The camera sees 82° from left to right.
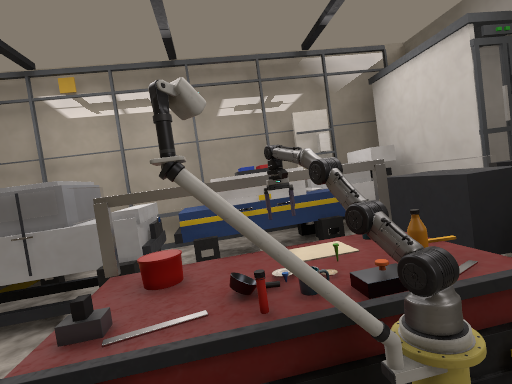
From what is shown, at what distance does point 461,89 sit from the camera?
4.506m

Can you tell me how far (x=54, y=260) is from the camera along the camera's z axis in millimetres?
3024

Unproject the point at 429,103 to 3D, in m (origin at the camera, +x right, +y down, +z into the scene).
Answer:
(3.043, -1.552, 5.167)

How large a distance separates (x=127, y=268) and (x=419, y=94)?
5524mm

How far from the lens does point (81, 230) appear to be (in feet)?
10.033

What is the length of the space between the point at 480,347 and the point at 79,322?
1025mm

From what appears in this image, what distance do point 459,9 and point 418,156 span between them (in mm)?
2986

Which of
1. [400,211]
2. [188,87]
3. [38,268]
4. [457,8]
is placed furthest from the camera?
[457,8]

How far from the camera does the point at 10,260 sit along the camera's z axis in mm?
2961

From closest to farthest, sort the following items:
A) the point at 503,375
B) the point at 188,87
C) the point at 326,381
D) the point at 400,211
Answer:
the point at 188,87
the point at 326,381
the point at 503,375
the point at 400,211

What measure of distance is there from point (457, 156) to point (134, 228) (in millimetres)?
4917

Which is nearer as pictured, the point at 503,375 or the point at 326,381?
the point at 326,381

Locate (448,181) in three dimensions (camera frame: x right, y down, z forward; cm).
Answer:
(142.2, -7.8, 217.7)

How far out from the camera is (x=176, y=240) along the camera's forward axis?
4449 millimetres

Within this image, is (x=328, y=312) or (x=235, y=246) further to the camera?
(x=235, y=246)

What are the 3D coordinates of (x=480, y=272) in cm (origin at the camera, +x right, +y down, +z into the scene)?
(75.6, 27.1, 99.3)

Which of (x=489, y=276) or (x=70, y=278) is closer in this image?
(x=489, y=276)

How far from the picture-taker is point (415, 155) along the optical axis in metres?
5.696

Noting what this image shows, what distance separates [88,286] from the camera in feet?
13.240

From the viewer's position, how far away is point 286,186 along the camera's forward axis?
110.5cm

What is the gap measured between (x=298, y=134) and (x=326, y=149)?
2.303 feet

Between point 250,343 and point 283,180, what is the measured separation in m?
0.567

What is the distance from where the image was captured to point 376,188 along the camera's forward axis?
1830mm
